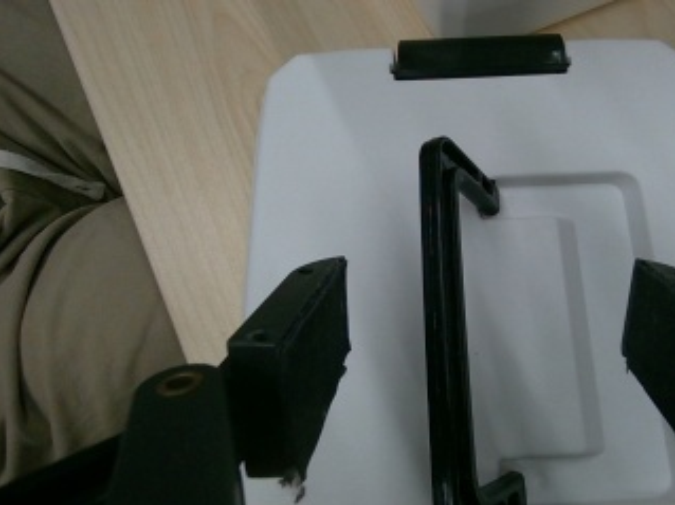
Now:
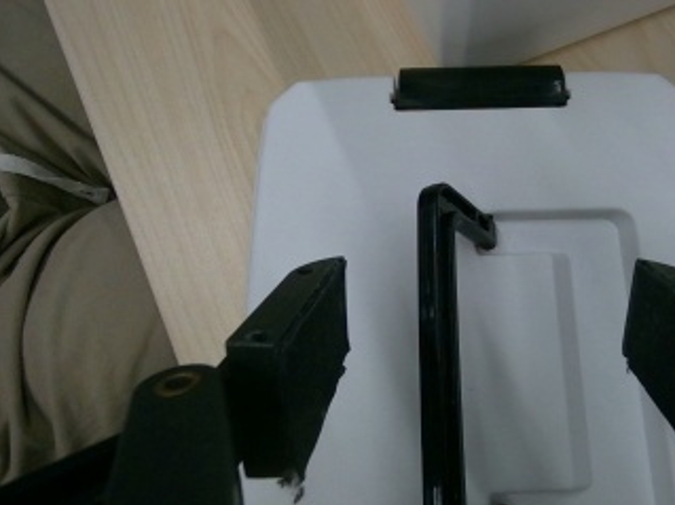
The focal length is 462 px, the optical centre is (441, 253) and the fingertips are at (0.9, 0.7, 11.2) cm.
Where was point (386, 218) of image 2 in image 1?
[388, 188]
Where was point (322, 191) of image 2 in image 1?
[323, 161]
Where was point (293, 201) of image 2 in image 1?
[293, 173]
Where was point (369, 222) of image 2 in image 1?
[371, 191]
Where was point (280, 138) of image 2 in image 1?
[280, 110]
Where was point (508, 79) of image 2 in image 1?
[508, 47]
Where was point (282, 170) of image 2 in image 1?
[282, 141]
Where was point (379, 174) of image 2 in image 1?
[380, 143]
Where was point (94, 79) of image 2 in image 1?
[93, 62]
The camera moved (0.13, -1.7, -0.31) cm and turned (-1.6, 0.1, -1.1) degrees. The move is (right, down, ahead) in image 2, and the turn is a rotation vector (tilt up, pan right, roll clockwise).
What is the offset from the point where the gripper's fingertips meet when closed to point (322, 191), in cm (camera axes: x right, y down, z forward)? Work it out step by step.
Match in image 1: (323, 161)
Lens distortion: small
Corrected for the turn = (323, 161) rotated by (1.6, -0.1, 1.1) degrees = (323, 145)
Shift in y = 145 - 191 = -46 px
Pixels from centre = 145 - 253 = -108 px
Depth = (focal length × move down - pixels from centre × move ahead) / shift = (462 × (-1.7) - (-108) × (-0.31)) / (-46) = (-785.4 - 33.48) / (-46) = -818.88 / (-46) = 17.8 cm
Right of the camera = (x - centre x) × depth / focal length = (322 - 441) × 17.8 / 462 = -4.6 cm
Down from the camera = (y - centre y) × depth / focal length = (191 - 253) × 17.8 / 462 = -2.4 cm
From the fingertips = (right, down, depth) - fingertips = (-4.6, -2.4, 17.8) - (0.9, 0.7, 11.2) = (-5.5, -3.1, 6.6) cm
Between the fingers? no
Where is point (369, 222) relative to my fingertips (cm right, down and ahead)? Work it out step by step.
Match in image 1: (371, 191)
Lens distortion: small
Corrected for the turn = (371, 191) rotated by (1.6, -0.1, 1.1) degrees = (371, 176)
Shift in y = 176 - 222 = -46 px
Pixels from centre = 176 - 253 = -77 px
Depth = (focal length × move down - pixels from centre × move ahead) / shift = (462 × (-1.7) - (-77) × (-0.31)) / (-46) = (-785.4 - 23.87) / (-46) = -809.27 / (-46) = 17.6 cm
Right of the camera = (x - centre x) × depth / focal length = (369 - 441) × 17.6 / 462 = -2.7 cm
Down from the camera = (y - centre y) × depth / focal length = (222 - 253) × 17.6 / 462 = -1.2 cm
From the fingertips = (right, down, depth) - fingertips = (-2.7, -1.2, 17.6) - (0.9, 0.7, 11.2) = (-3.6, -1.9, 6.4) cm
Between the fingers? no
